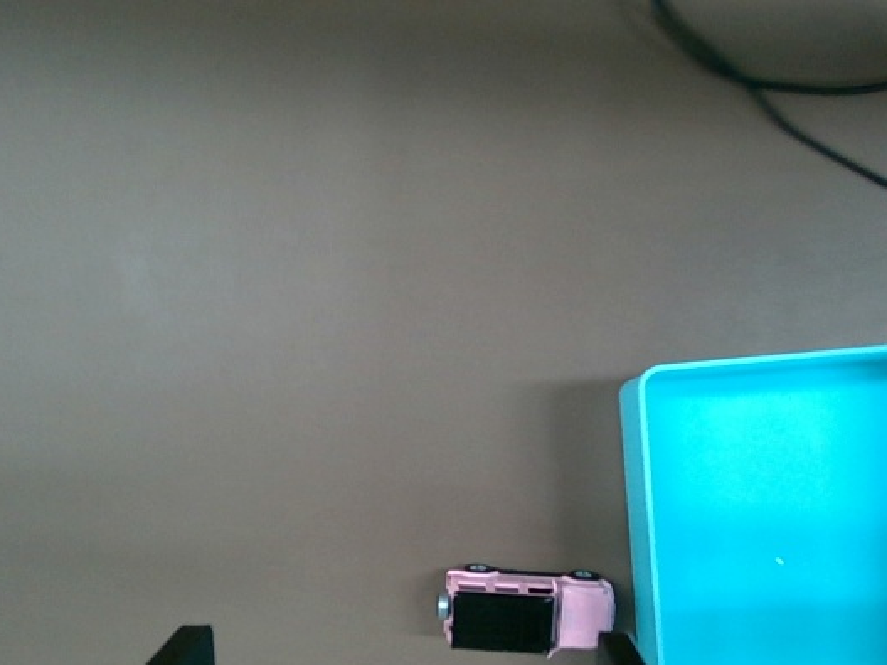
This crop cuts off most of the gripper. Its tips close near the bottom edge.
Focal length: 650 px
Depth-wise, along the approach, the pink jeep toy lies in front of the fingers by 0.285 metres.
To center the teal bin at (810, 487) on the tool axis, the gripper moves 0.285 metres to the right and 0.040 metres down.
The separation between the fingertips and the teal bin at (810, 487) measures 0.433 metres.
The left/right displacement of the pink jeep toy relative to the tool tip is 0.041 metres to the right.
